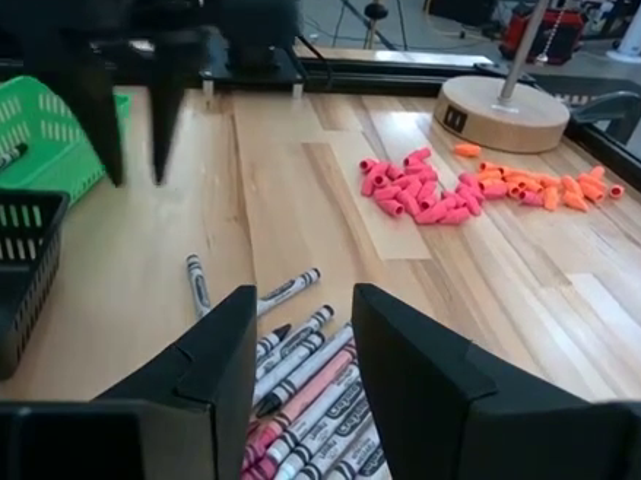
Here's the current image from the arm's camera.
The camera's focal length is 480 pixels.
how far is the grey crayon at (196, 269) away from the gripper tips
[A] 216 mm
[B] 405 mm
[A]
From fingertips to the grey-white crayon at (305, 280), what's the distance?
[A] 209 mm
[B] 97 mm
[A]
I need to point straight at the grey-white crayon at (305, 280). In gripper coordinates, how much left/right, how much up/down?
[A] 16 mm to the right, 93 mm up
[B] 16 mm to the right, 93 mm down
[B]
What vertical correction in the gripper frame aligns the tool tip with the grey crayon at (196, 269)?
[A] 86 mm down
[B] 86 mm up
[A]
